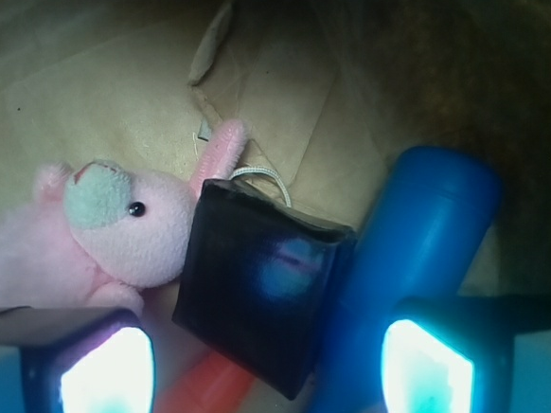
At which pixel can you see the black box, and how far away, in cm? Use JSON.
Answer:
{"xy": [262, 294], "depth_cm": 7.8}

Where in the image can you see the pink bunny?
(106,237)

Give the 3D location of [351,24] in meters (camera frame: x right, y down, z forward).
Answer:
(0.027, -0.064, 0.111)

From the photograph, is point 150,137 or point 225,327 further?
point 150,137

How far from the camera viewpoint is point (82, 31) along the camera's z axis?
0.340ft

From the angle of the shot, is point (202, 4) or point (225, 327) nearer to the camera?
point (225, 327)

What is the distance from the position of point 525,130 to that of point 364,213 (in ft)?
0.180

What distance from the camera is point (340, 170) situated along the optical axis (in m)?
0.117

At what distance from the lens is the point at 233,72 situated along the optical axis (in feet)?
0.366

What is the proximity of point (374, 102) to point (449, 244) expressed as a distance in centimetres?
5.8

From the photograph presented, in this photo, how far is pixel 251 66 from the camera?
0.370 ft

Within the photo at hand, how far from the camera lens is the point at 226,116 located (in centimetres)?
11.1

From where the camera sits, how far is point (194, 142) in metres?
0.110

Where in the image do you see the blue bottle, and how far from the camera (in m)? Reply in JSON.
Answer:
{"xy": [418, 251], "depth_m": 0.087}

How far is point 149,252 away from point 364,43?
0.331 ft

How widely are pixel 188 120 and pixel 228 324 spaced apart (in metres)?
0.071

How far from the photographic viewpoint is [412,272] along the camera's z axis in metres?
0.087

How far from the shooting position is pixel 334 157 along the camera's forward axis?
4.60 inches

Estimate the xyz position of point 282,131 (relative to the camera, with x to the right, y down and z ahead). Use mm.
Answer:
(3, -27, 114)

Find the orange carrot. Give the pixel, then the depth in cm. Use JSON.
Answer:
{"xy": [202, 404], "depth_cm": 9.0}
